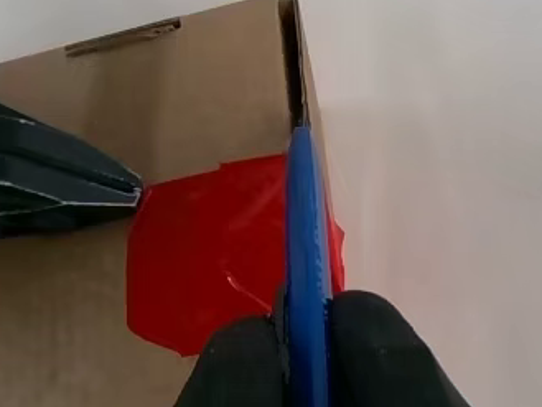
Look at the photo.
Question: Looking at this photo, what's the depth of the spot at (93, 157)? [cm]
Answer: 13.2

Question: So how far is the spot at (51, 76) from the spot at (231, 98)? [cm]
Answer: 5.0

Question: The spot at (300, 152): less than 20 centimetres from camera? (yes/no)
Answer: Yes.

